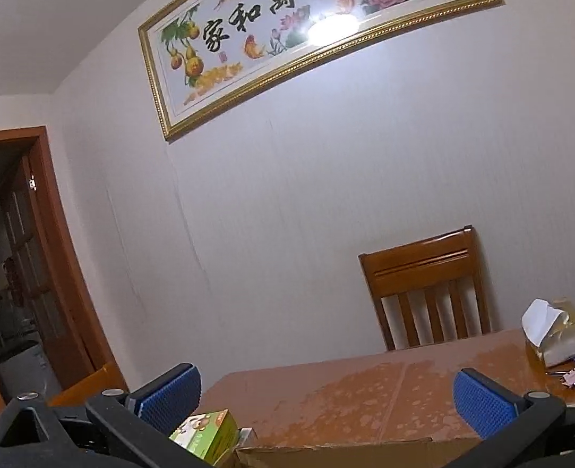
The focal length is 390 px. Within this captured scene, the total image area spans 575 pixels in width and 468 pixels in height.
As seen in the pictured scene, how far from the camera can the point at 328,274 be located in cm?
143.4

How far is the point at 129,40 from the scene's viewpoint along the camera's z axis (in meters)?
1.699

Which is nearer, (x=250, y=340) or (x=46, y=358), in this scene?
(x=250, y=340)

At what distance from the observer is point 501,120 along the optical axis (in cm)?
107.6

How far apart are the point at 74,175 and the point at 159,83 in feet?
2.735

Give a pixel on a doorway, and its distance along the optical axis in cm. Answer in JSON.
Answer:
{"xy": [2, 274], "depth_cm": 258.1}

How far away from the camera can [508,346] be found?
1.988 ft

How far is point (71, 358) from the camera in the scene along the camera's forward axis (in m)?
2.191

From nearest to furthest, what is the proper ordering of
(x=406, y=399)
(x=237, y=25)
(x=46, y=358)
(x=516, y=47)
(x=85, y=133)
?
(x=406, y=399) → (x=516, y=47) → (x=237, y=25) → (x=85, y=133) → (x=46, y=358)

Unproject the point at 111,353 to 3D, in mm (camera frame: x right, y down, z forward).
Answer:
(-1038, 658, 2064)

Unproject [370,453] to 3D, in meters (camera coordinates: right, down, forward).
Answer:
(0.079, 0.215, 0.340)

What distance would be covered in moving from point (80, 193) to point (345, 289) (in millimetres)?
1595

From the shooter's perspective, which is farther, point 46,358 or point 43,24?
point 46,358

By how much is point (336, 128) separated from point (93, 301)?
1.670 metres

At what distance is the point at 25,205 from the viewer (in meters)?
2.137

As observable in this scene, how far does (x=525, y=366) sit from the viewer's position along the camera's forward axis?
0.522 m

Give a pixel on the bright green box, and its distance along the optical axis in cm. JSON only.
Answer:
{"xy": [207, 434], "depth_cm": 48.4}

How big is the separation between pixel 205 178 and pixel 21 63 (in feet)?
4.561

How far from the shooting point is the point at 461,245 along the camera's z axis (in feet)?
3.823
